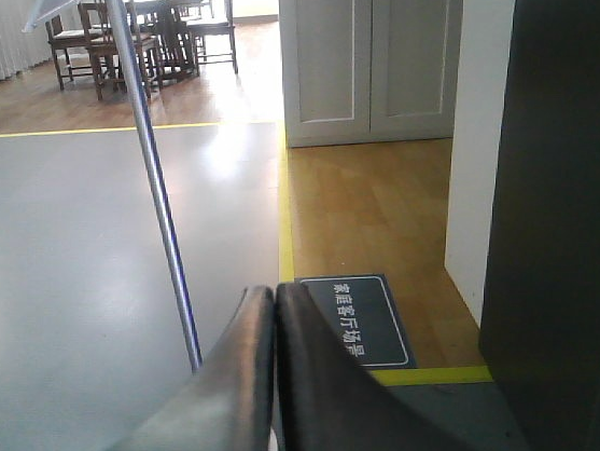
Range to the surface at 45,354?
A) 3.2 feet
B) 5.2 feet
B
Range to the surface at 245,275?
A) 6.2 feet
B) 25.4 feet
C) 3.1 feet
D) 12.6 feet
A
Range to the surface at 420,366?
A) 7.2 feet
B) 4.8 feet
B
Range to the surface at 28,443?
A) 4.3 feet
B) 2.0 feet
A
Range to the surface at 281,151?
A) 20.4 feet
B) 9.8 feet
B
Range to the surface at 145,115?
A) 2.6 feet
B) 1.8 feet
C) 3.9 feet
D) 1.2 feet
A
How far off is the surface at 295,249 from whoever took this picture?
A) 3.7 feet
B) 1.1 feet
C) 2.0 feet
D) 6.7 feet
D
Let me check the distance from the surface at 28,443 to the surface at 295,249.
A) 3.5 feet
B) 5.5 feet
A
